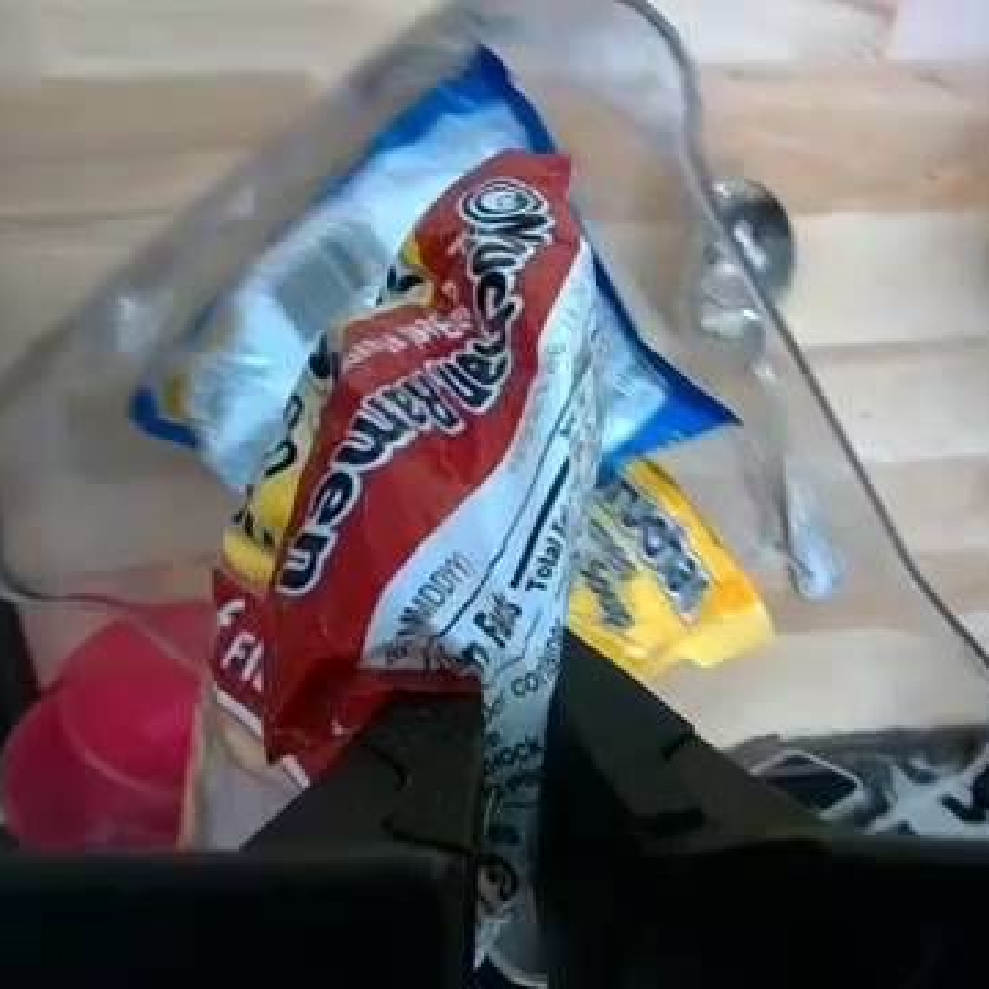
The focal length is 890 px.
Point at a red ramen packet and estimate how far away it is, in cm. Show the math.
Pixel: (438, 451)
Opposite edges: (296, 508), (572, 553)
Size in the image = √((572 − 296)² + (553 − 508)²) = 280 px
Real size ≈ 2.8 cm
Depth = focal length × real size / size in the image = 890 × 2.8 / 280 = 8.9 cm
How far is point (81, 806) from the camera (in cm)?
31.7
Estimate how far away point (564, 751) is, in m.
0.075
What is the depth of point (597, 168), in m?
0.263
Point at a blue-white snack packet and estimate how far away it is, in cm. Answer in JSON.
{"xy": [207, 402], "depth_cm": 22.0}
